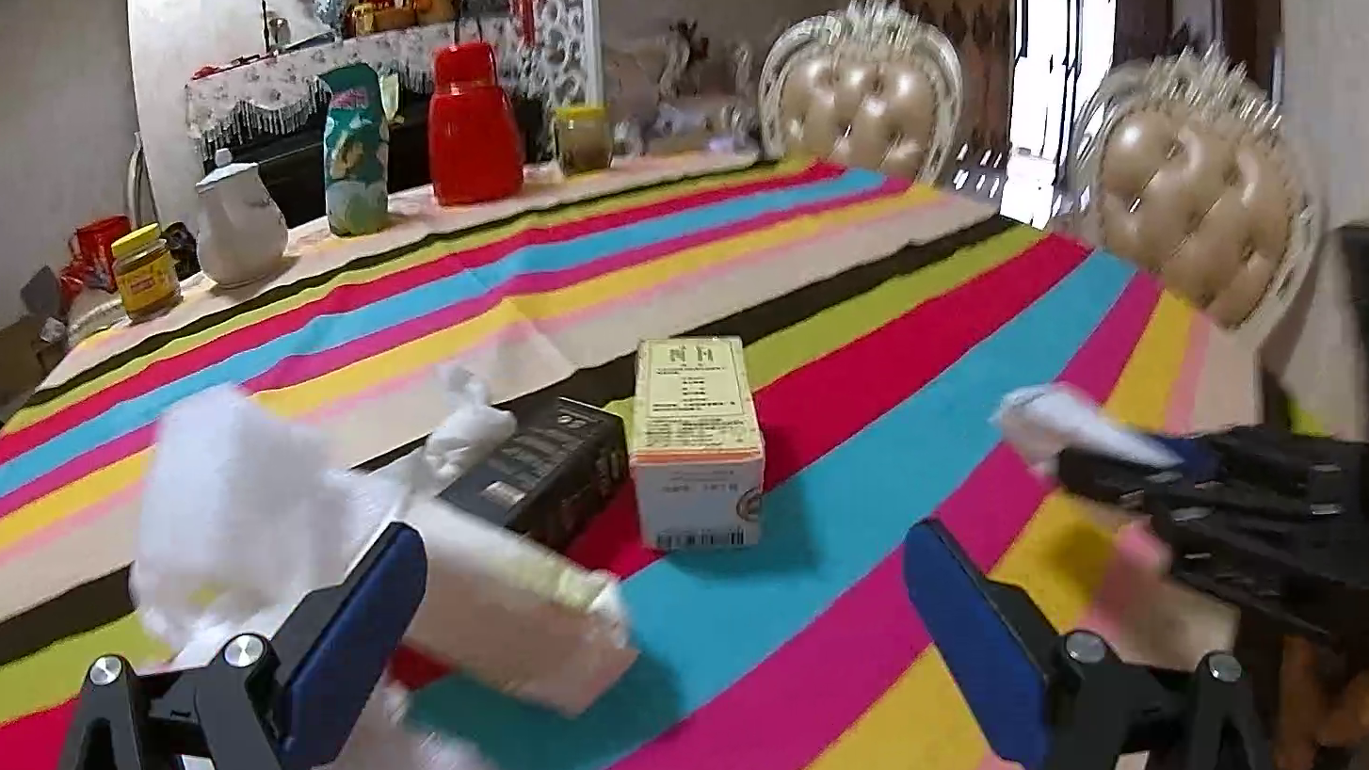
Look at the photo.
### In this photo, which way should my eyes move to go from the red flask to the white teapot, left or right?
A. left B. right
A

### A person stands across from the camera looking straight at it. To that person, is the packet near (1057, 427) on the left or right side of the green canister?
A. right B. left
B

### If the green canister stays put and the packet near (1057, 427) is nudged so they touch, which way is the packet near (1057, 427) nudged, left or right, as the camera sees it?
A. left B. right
A

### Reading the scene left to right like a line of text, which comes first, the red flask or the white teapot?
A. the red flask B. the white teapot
B

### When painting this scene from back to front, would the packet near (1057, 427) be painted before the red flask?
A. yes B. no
B

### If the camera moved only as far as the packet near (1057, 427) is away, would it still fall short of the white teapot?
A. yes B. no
A

